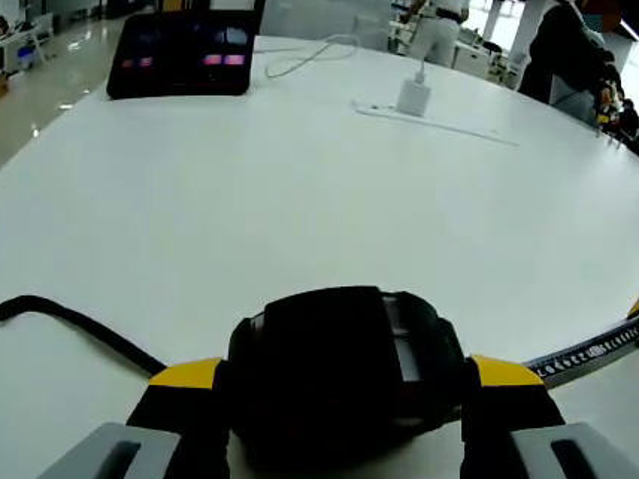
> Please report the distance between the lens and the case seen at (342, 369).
7.6 centimeters or so.
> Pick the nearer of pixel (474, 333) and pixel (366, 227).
The closer one is pixel (474, 333).
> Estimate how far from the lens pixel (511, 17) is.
Pixel (511, 17) sits about 404.9 centimeters away.
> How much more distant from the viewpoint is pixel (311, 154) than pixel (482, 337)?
About 13.5 centimeters.
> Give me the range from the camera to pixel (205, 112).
36.0 centimeters from the camera.
